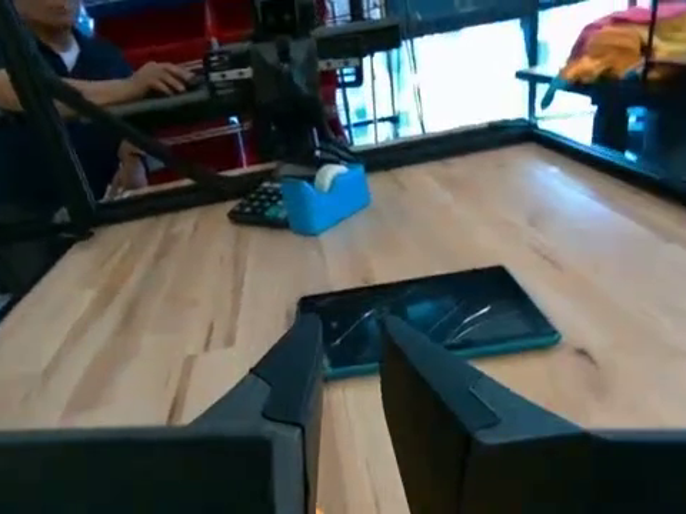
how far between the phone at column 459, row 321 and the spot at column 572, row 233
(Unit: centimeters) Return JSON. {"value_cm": 18.7}
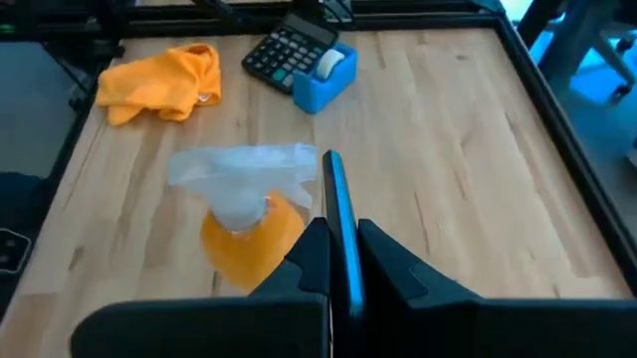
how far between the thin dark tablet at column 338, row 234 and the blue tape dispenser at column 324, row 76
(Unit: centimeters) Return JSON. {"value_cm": 43.8}
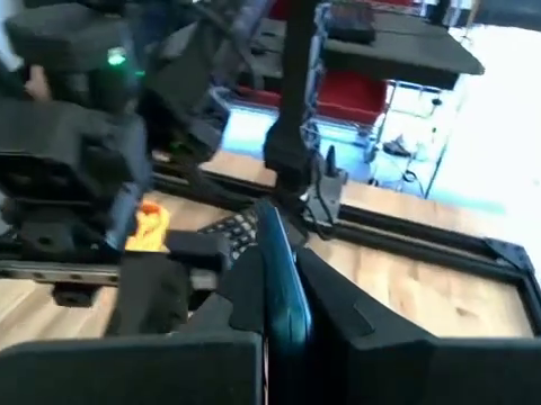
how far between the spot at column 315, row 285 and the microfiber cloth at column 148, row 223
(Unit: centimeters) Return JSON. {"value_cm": 46.4}
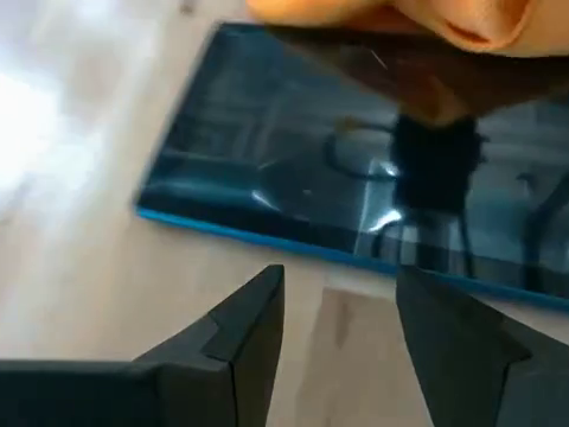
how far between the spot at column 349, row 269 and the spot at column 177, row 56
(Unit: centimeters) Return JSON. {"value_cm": 15.6}
